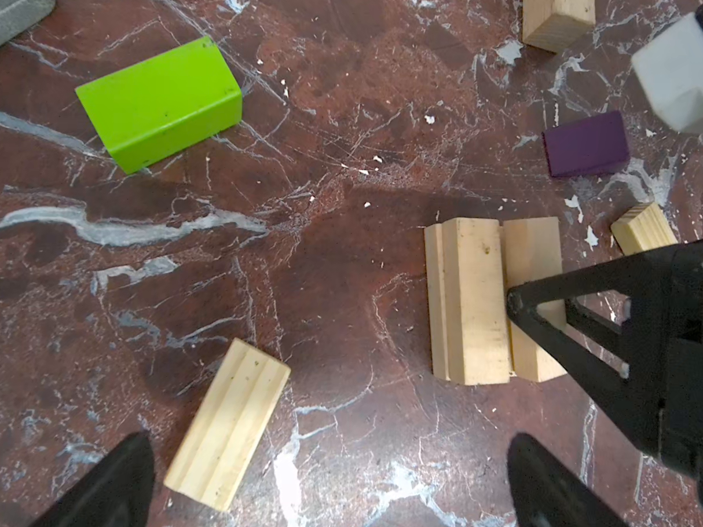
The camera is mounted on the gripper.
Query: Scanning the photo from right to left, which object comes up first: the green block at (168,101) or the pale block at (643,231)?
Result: The pale block.
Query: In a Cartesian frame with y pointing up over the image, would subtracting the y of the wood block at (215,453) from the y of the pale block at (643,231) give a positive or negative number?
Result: Positive.
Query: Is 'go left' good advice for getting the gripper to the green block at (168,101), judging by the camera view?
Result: Yes.
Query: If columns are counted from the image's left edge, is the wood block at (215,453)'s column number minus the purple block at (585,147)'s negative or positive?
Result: Negative.
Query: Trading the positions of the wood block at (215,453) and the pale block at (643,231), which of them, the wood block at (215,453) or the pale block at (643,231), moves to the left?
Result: The pale block.
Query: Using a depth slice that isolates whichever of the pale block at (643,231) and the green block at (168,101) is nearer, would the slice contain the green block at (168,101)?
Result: Yes.
